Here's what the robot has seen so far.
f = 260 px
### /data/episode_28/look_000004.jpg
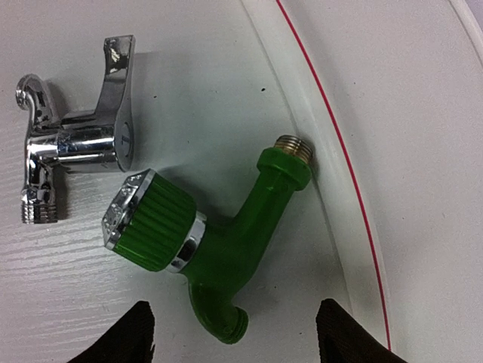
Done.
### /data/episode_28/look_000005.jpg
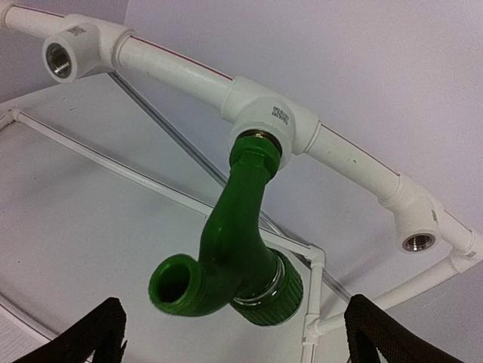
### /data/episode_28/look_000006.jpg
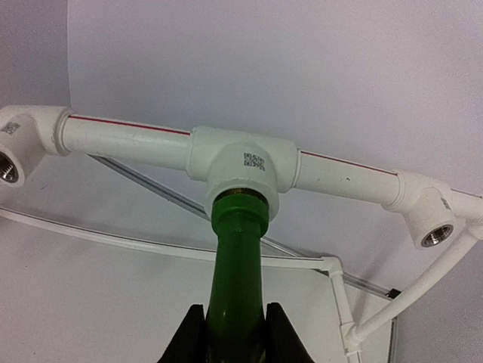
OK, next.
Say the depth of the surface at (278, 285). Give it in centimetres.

around 51.1 centimeters

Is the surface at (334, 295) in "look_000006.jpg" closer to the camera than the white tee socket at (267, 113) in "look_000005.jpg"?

nope

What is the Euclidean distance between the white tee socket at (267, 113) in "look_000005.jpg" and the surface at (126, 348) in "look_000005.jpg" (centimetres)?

around 41.0 centimeters

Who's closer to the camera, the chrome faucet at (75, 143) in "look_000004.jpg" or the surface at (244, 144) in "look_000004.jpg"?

the chrome faucet at (75, 143) in "look_000004.jpg"

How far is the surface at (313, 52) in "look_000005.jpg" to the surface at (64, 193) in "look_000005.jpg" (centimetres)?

around 56.5 centimeters

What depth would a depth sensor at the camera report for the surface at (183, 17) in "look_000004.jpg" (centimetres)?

around 13.8 centimeters

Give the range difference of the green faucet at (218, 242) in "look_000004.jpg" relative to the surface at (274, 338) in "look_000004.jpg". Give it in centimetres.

around -2.7 centimeters

